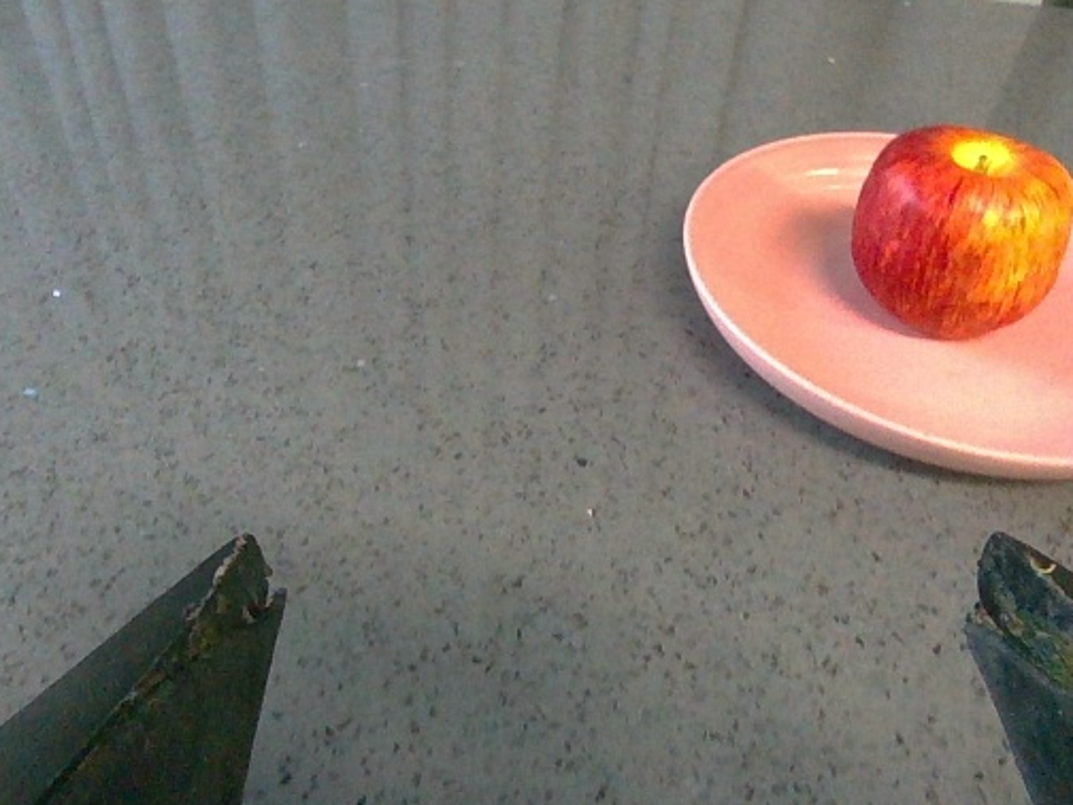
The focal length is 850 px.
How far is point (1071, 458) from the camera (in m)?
0.236
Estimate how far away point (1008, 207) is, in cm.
26.7
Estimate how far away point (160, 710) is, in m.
0.076
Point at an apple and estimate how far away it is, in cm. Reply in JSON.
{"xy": [963, 218], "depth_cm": 26.9}
